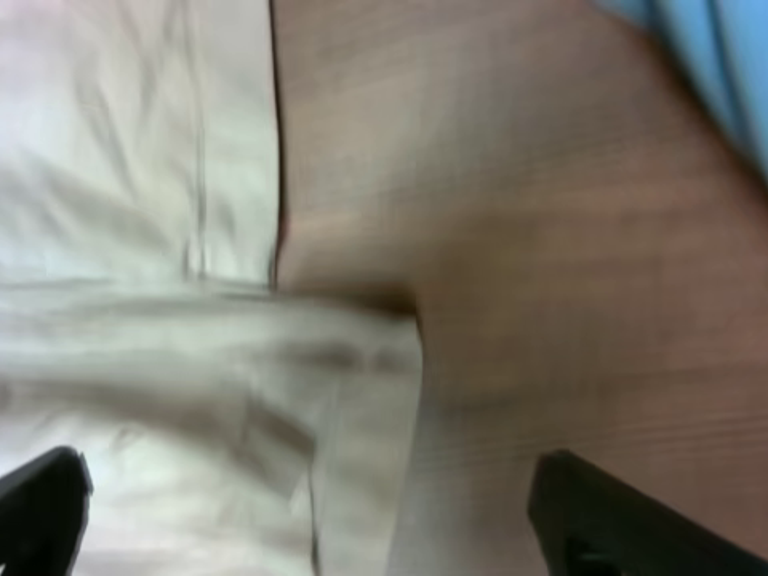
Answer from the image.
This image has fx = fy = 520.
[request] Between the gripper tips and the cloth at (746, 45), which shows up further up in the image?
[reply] the cloth at (746, 45)
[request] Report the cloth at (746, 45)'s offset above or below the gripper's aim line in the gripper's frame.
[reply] up 7.2 centimetres
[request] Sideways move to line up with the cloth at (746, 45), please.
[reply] right 11.4 centimetres
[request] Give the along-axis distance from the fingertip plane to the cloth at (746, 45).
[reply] 7.8 centimetres
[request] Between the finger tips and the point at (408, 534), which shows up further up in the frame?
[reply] the finger tips
